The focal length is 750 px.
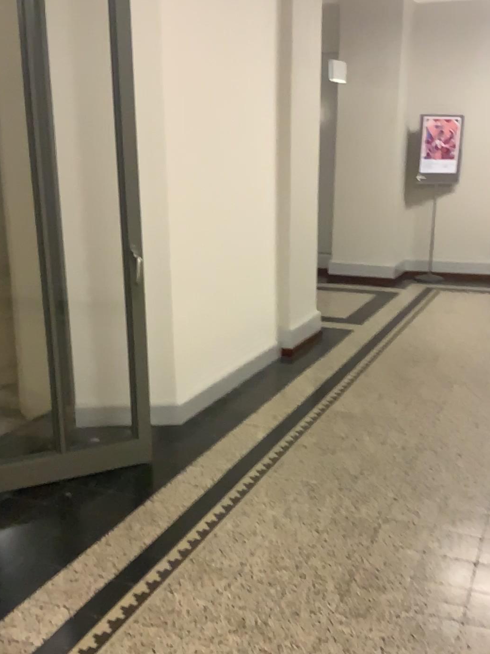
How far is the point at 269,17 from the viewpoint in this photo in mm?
4969

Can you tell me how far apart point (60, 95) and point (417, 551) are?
2720 mm

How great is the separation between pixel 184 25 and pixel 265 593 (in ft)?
9.39

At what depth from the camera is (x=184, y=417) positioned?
4.31 meters

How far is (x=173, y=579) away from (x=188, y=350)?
72.3 inches

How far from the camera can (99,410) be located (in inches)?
162

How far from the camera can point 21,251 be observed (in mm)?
3811

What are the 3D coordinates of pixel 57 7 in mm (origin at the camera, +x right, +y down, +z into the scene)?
(-903, -1536, 3712)

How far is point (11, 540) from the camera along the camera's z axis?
295 cm

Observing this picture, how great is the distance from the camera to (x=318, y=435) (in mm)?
3994

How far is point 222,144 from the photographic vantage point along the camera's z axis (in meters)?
4.53

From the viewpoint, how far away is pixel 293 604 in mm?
2525

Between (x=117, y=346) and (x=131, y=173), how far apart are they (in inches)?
42.4

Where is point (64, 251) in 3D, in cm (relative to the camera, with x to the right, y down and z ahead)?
(-94, -39, 397)

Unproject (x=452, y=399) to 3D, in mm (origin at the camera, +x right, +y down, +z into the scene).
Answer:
(1257, 439, 4523)

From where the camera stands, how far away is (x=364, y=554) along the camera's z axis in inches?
111

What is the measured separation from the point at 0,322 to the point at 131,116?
1226 millimetres

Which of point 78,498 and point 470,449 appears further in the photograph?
point 470,449

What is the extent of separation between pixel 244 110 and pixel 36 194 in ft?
5.87
